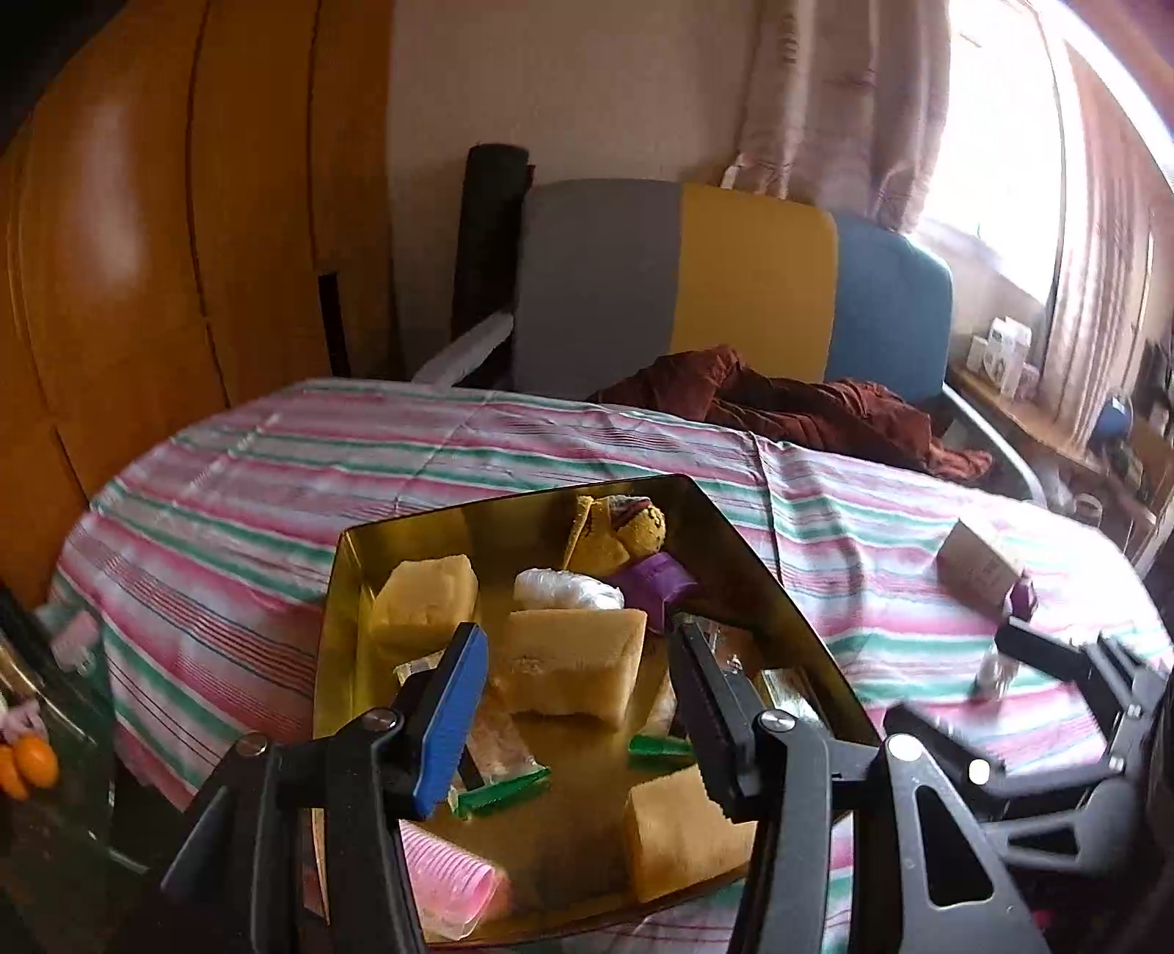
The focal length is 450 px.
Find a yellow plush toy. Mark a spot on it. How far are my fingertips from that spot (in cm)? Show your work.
Where the fingertips would meet: at (577, 632), depth ≈ 13.1 cm
Yellow plush toy: at (613, 531), depth ≈ 31.4 cm
Forward = object depth − fingertip depth = 31.4 − 13.1 = 18.3 cm
Right of the fingertips ≈ 2.5 cm
Down from the fingertips ≈ -2.2 cm
Total distance = √(forward² + right² + down²) = √(18.3² + 2.5² + (-2.2)²) = 18.6 cm
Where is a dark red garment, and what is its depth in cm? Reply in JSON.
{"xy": [858, 419], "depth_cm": 57.8}
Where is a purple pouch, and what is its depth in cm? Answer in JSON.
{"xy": [658, 581], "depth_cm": 29.6}
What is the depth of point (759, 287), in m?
0.87
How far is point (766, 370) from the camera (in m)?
0.94
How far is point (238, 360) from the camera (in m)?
0.71
